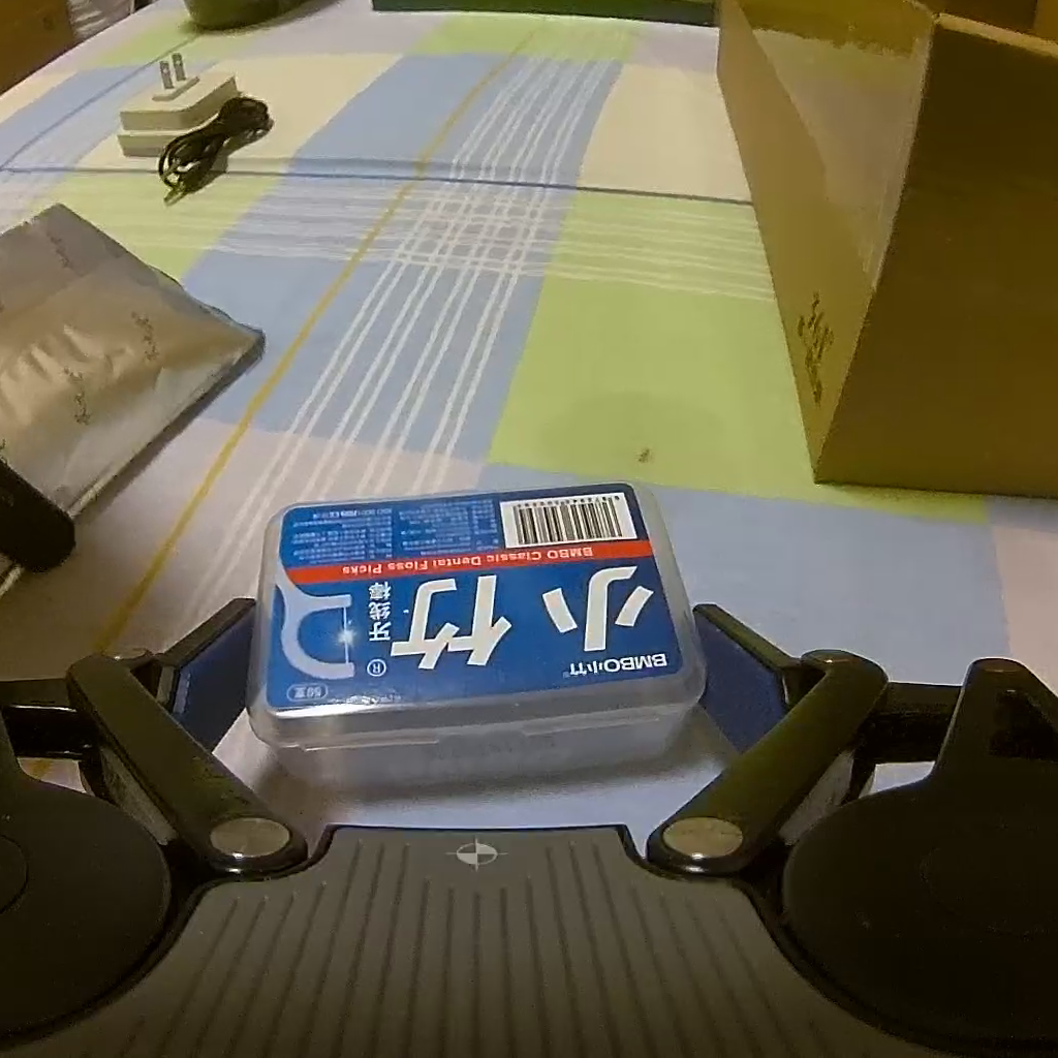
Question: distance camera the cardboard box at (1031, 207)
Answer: Approximately 0.132m.

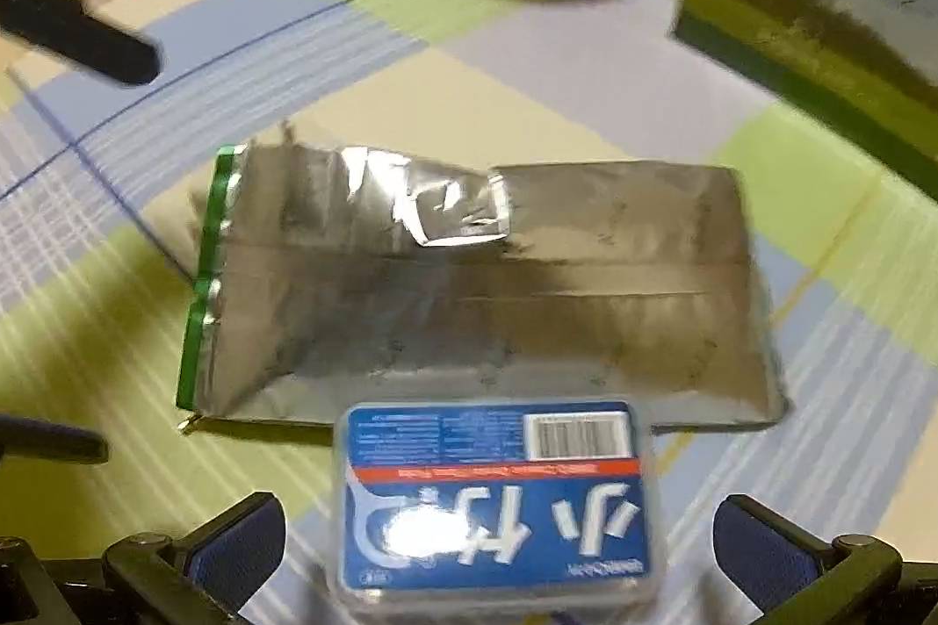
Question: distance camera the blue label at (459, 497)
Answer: Approximately 0.155m.

